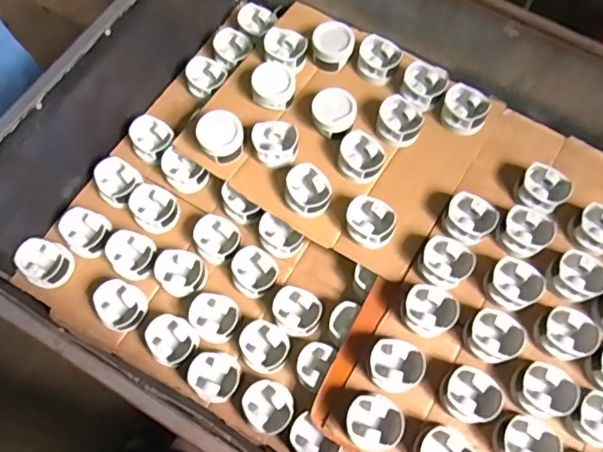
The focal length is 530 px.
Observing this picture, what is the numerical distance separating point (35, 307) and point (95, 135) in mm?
304

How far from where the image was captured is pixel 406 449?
739mm

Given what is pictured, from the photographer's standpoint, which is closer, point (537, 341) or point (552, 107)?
point (537, 341)

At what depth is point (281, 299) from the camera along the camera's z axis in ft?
2.775

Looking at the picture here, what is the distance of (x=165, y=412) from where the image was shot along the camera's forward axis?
59.3cm

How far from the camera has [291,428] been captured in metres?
0.786

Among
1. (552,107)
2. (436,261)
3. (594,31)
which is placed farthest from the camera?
(594,31)

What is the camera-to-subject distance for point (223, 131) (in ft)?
2.855

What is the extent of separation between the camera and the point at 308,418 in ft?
2.529

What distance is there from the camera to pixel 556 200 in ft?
2.768

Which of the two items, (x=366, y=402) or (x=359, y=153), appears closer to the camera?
(x=366, y=402)

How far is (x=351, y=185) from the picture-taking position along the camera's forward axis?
875 mm

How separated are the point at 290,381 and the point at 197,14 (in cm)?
67.8

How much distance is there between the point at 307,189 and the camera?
85.6 centimetres

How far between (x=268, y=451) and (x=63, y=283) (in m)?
0.434

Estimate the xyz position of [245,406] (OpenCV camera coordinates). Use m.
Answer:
(-0.085, 0.271, 0.792)

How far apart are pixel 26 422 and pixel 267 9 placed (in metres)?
1.044

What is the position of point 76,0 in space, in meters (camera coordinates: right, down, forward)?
(-0.687, -0.689, 1.611)

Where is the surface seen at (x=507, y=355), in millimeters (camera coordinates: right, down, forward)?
(296, 185, 756)

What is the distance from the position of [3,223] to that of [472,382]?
0.733m

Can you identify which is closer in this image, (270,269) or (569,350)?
(569,350)

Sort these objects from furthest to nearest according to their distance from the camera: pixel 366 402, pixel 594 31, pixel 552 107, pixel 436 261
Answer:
pixel 594 31 > pixel 552 107 > pixel 436 261 > pixel 366 402

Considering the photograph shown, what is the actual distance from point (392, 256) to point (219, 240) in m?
0.288
